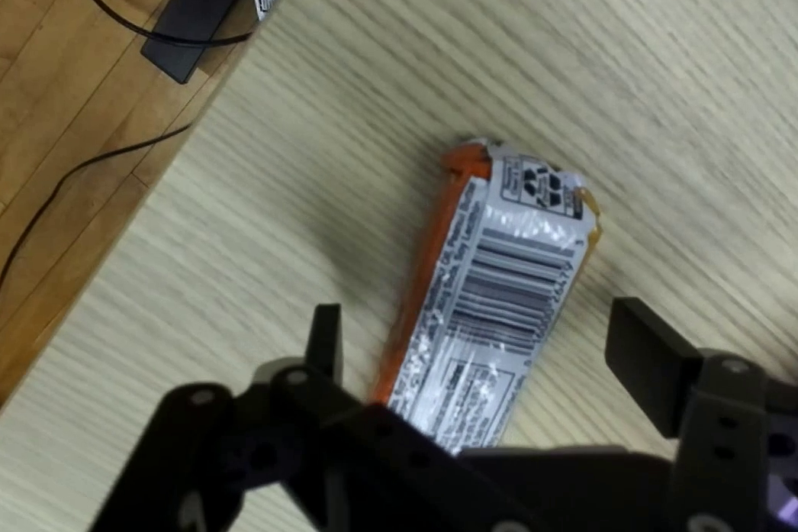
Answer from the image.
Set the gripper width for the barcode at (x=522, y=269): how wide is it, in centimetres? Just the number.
2.6
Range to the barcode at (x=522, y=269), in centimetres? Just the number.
14.2
